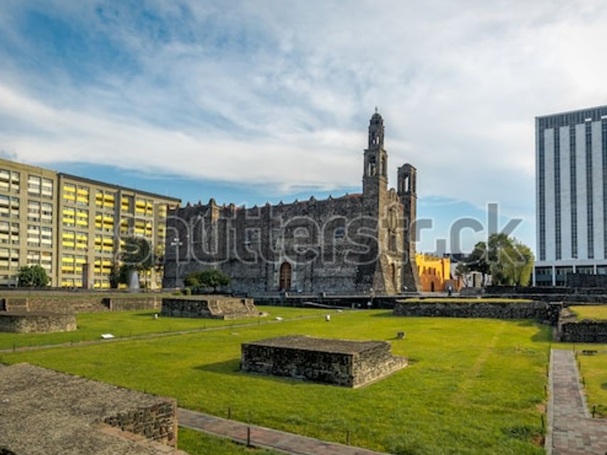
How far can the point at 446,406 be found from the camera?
29.5ft

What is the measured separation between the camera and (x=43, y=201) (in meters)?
72.3

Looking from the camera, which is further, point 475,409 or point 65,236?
point 65,236

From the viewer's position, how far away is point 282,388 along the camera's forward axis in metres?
10.8

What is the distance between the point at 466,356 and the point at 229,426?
8.87 m

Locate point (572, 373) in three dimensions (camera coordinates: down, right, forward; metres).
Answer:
(3.80, 7.04, 12.43)

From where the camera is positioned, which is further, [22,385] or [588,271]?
[588,271]

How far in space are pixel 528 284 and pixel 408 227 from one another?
2286cm

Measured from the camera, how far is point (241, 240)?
58.3m

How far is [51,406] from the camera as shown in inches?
264

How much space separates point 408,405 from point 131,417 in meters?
5.13

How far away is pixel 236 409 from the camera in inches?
357

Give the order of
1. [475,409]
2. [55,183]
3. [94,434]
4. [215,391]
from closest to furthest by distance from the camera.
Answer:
[94,434] → [475,409] → [215,391] → [55,183]

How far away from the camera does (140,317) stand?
2812 centimetres

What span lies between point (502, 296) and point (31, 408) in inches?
1438

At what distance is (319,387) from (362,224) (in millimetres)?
37960

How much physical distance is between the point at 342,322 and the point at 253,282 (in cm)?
3143

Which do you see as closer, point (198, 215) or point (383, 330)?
point (383, 330)

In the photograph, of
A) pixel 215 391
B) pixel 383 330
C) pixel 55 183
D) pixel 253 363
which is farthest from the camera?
pixel 55 183

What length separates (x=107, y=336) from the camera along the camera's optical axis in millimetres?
18959

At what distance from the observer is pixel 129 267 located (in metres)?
68.1

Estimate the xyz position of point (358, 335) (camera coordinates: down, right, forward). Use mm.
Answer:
(4365, 2228, 19521)

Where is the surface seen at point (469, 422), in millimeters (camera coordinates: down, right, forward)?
(3292, 2807, 8048)
